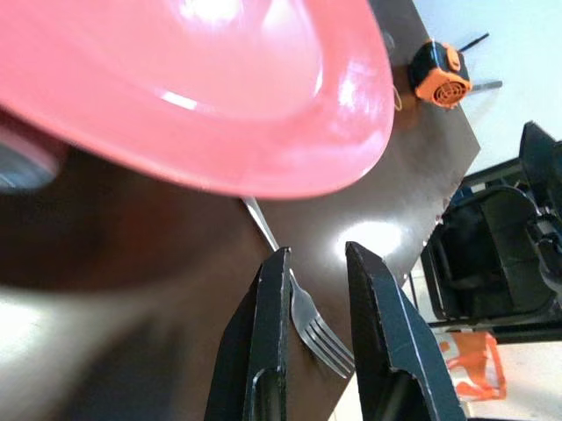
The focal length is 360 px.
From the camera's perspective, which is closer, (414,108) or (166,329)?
(166,329)

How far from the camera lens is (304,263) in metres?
0.214

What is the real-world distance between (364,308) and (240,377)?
0.104 ft

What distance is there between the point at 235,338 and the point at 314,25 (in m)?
0.193

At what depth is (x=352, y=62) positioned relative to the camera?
206 millimetres

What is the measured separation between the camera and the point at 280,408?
6.7 centimetres

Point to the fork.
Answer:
[312, 317]

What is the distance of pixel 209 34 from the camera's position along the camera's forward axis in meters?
0.152

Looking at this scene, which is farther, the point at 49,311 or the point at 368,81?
the point at 368,81

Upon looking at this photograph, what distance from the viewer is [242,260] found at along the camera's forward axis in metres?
0.180

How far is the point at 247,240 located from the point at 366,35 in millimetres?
140

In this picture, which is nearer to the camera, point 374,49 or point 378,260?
point 378,260

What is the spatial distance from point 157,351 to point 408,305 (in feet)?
0.339

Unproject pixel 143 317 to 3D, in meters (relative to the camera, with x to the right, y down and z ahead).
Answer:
(-0.055, 0.042, 0.138)

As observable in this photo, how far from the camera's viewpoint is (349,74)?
0.203 m

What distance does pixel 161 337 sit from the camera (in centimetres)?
14.1

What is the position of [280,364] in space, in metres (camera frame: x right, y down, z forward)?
(-0.001, 0.029, 0.068)

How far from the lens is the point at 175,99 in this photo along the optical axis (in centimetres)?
12.1
